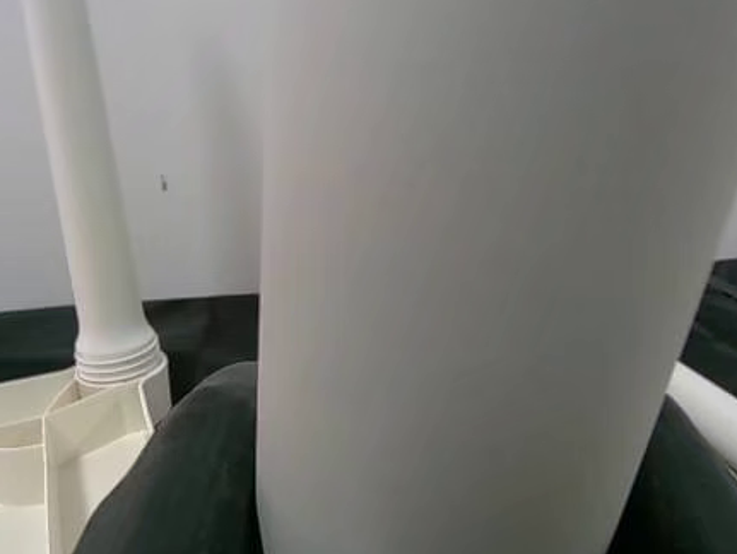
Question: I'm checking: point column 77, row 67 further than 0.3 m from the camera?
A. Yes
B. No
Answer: A.

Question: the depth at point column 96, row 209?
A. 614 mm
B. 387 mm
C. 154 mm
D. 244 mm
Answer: B.

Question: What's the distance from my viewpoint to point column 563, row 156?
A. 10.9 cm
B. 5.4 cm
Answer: B.

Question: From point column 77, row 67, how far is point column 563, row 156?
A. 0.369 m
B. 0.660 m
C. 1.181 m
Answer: A.

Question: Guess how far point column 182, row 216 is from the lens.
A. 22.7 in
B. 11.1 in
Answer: A.

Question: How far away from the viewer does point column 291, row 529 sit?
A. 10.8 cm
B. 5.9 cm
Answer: B.

